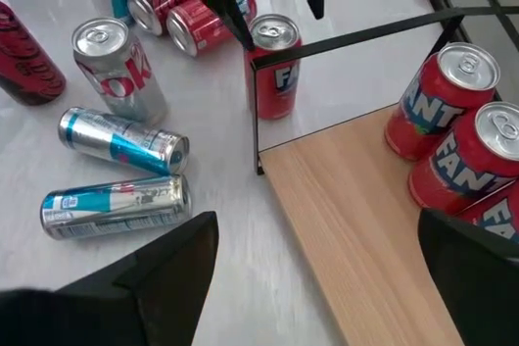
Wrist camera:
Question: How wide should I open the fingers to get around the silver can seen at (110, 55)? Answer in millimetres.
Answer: 64 mm

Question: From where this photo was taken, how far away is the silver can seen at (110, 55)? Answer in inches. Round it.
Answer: 12 in

